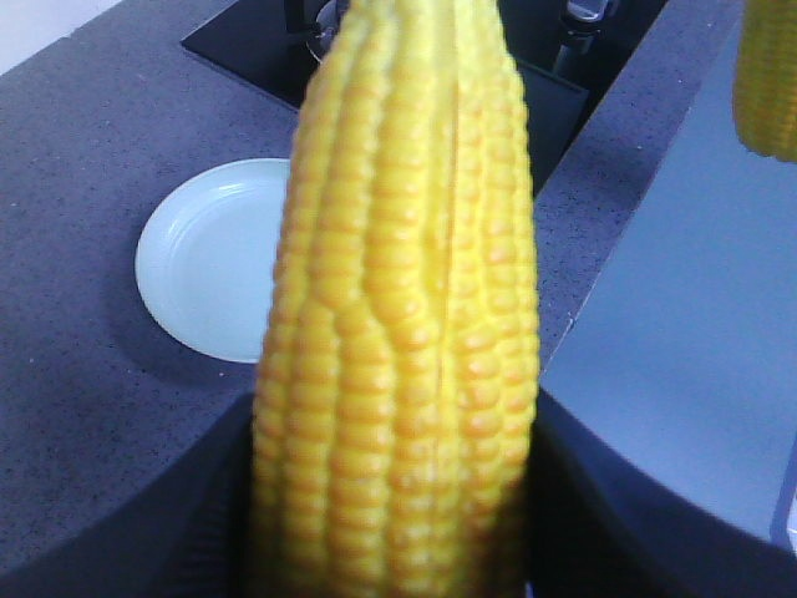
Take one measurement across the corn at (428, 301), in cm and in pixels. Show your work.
True span ≈ 4.3 cm
Edges: (274, 294), (535, 306)
Span in the image = √((535 − 274)² + (306 − 294)²) = 261 px
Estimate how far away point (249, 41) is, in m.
0.669
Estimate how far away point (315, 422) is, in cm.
8.6
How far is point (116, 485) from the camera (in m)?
0.417
